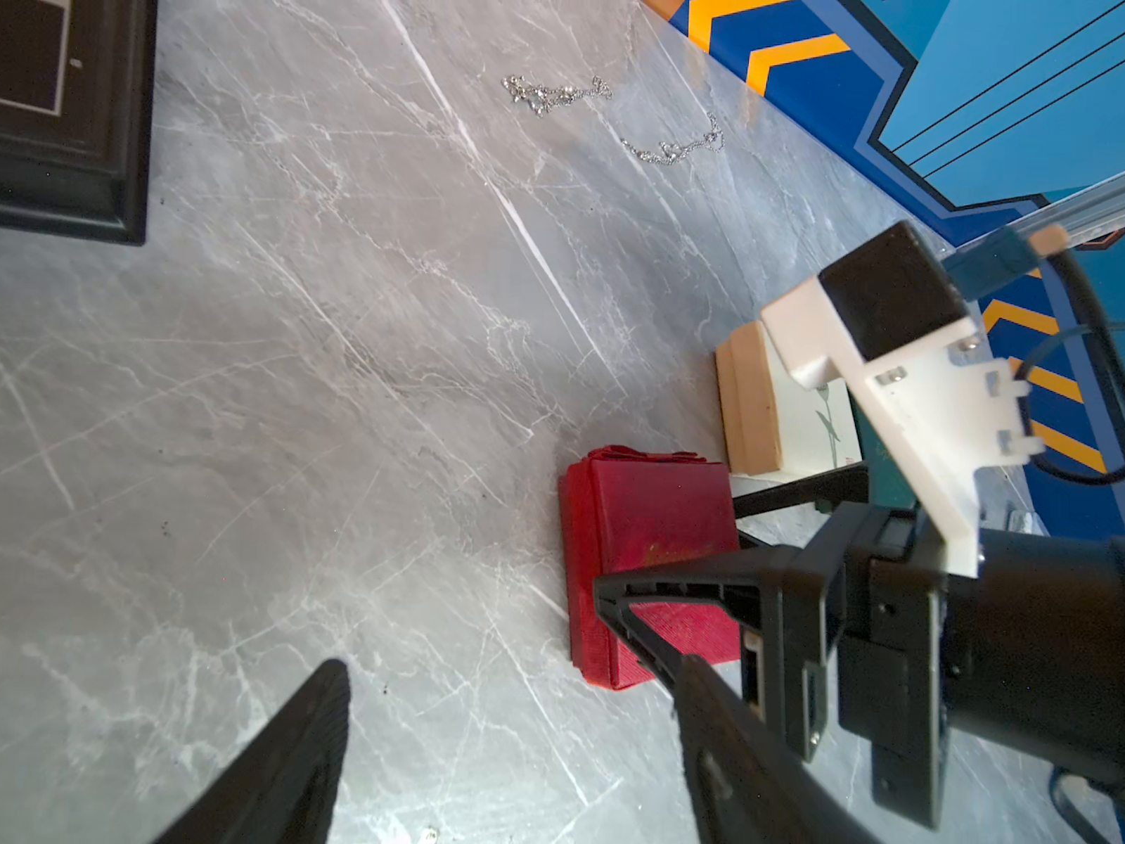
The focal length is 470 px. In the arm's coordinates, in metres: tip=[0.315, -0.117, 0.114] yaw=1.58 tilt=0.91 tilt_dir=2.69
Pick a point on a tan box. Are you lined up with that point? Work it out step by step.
Tan box: pixel (750, 411)
Where the gripper would land, going straight down: (383, 635)
Offset right in the picture ≈ 0.205 m
Offset up in the picture ≈ 0.109 m
Picture right, in the arm's axes = (cos(yaw), sin(yaw)) = (cos(1.58), sin(1.58)) = (-0.009, 1.000)
Picture up, in the arm's axes = (-sin(yaw), cos(yaw)) = (-1.000, -0.009)
Move = offset right × picture right + offset up × picture up = 0.205 × (-0.009, 1.000) + 0.109 × (-1.000, -0.009) = (-0.111, 0.204) m
Goal = tip + move = (0.315, -0.117) + (-0.111, 0.204) = (0.204, 0.087) m
Distance to move = √((-0.111)² + 0.204²) = 0.232 m
Lined up (within 0.02 m)? 0.232 ≥ 0.02, so no
